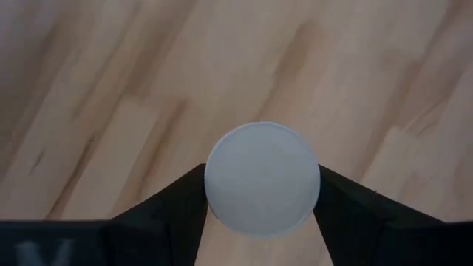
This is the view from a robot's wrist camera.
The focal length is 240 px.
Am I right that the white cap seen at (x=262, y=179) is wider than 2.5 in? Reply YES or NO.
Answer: NO
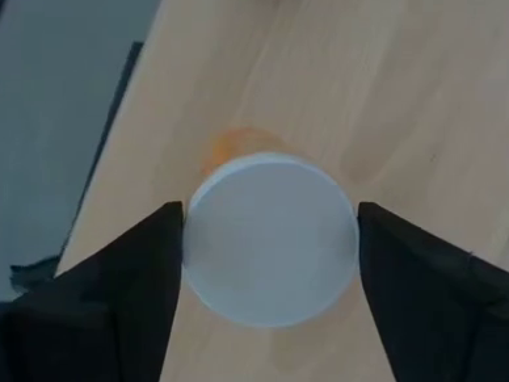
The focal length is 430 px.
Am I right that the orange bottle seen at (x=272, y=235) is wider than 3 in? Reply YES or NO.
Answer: NO
